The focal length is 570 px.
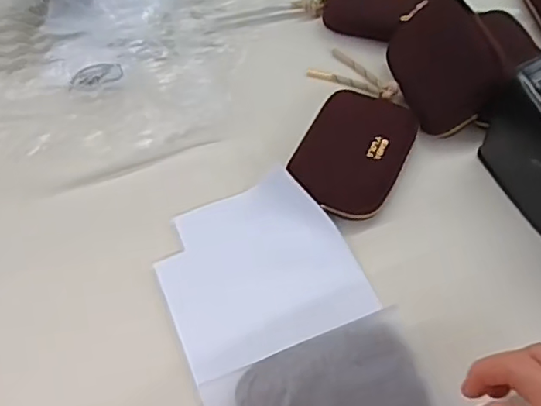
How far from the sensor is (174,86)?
1.726ft

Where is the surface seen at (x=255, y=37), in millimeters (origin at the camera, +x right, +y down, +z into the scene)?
(-14, -159, 574)

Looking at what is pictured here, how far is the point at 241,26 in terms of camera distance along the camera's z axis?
581 millimetres

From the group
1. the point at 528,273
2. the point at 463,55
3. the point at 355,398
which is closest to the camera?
the point at 355,398

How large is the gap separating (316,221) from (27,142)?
272 millimetres

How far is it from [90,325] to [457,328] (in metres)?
0.27

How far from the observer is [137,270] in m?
0.44

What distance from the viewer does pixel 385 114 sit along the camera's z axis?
0.47 m

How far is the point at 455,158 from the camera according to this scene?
0.46 meters

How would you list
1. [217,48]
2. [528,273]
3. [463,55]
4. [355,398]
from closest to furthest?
[355,398], [528,273], [463,55], [217,48]

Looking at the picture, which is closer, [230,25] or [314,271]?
[314,271]

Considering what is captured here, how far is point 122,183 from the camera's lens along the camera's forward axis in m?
0.49

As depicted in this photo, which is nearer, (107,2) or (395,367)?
(395,367)

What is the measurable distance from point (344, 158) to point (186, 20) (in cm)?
25.0

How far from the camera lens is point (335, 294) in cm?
40.0

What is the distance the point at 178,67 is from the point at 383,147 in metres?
0.21

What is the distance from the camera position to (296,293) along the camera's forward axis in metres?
0.41

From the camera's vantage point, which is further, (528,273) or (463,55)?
(463,55)

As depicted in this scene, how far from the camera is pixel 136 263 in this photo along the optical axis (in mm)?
445

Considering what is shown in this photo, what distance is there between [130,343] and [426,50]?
0.34 m

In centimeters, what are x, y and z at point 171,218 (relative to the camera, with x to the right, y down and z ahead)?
(-7.8, 1.3, 46.1)

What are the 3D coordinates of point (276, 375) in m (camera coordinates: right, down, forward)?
(0.004, 0.107, 0.347)

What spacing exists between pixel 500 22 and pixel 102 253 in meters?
0.39
